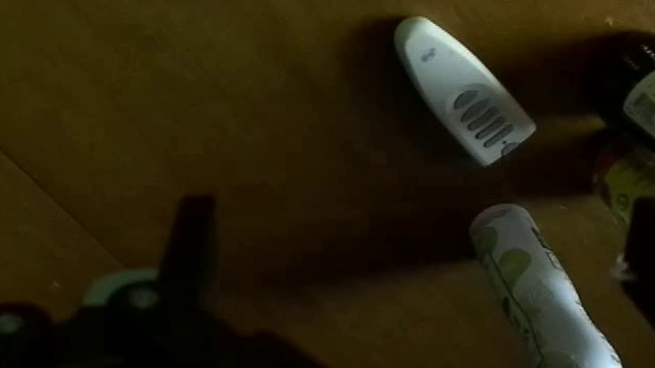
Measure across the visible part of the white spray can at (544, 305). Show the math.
True span ≈ 5.2 cm
Edges: (509, 322), (576, 291)
Apparent span = √((576 - 509)² + (322 - 291)²) = 74 px
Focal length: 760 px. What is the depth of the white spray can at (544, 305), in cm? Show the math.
Distance = focal length × true span / apparent span = 760 × 5.2 / 74 = 53.4 cm
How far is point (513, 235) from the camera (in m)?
0.581
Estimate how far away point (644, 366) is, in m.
0.734
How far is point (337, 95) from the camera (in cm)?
54.9
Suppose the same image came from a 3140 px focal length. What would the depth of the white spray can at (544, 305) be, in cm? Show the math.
Distance = focal length × true span / apparent span = 3140 × 5.2 / 74 = 220.6 cm
